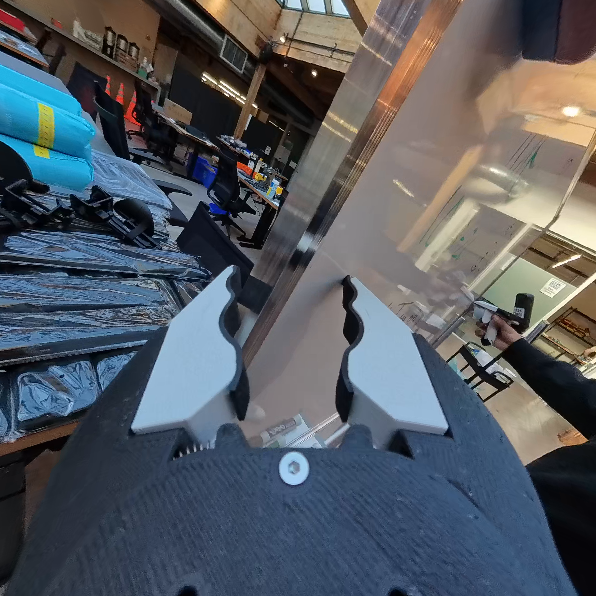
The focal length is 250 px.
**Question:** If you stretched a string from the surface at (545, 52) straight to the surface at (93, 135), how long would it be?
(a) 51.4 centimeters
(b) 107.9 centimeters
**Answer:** b

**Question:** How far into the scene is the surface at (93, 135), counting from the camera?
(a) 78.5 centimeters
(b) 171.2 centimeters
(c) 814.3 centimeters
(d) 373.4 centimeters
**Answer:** a

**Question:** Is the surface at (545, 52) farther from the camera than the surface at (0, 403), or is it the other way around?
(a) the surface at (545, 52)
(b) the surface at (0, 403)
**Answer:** b

